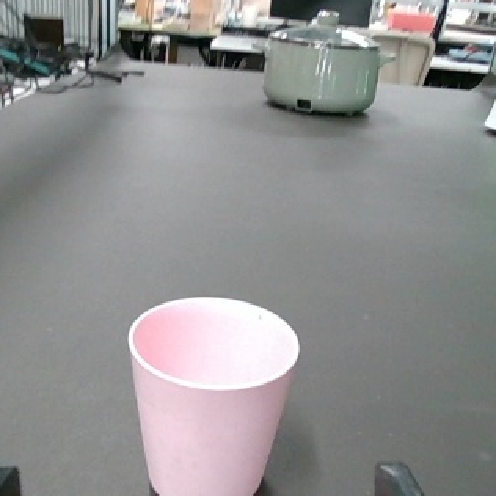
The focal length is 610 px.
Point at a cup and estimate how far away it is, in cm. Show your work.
Pixel: (211, 424)
Edges: (137, 406), (283, 406)
Span in the image = 283 - 137 = 146 px
True span ~ 6.4 cm
Depth = focal length * true span / span in the image = 610 * 6.4 / 146 = 26.7 cm
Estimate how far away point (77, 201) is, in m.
0.658
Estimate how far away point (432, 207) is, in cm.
74.1
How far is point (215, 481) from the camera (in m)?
0.268
